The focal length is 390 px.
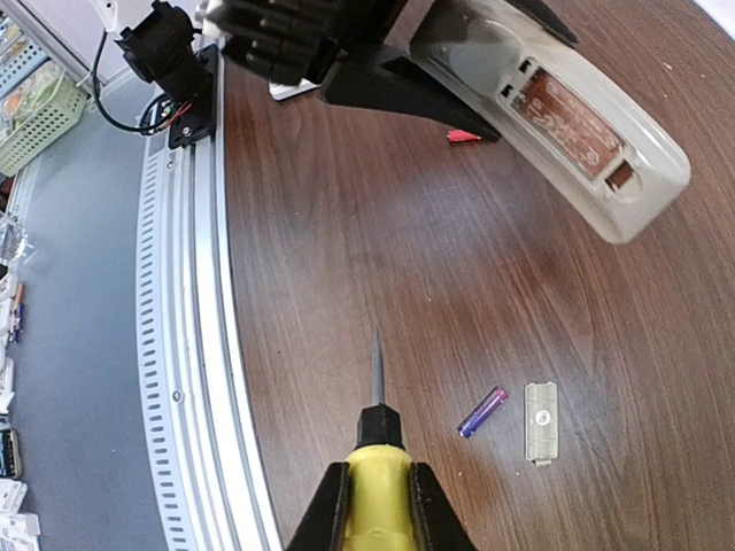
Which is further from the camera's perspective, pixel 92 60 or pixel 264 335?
pixel 92 60

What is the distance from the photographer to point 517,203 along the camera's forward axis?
0.310 meters

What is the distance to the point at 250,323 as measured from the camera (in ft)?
1.090

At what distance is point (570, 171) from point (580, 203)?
0.047 ft

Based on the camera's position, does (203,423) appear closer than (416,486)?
No

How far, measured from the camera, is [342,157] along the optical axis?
36.6 cm

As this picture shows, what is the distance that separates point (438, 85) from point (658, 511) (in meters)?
0.329

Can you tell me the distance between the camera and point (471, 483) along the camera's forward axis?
0.249 meters

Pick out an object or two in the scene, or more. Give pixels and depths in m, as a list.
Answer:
- metal rail (184,344): 0.340 m
- yellow-handled screwdriver (378,465): 0.086 m
- grey cover plate (540,421): 0.250 m

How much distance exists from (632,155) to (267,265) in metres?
0.302

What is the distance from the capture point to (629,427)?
0.232 meters

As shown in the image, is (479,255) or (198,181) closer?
(479,255)

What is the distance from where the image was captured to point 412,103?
146 millimetres

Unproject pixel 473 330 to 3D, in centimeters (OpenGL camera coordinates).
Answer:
(7.6, -4.3, -28.6)

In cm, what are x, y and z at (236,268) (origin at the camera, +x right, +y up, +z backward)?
(-13.0, 0.5, -35.5)

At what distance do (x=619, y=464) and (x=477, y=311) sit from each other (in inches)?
6.54

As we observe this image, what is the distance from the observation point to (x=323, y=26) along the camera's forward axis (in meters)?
0.125

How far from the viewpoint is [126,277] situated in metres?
0.388
